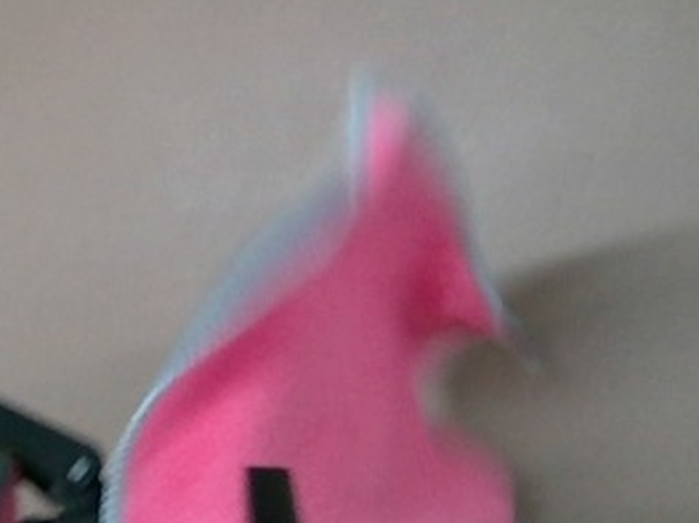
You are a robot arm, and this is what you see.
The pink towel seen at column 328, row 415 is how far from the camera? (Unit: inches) Roughly 10.1 in.
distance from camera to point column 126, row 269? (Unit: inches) I'd estimate 22.5 in.
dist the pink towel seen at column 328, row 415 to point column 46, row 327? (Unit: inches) Best guess: 14.6 in.
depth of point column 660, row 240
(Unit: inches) It's roughly 19.8 in from the lens.
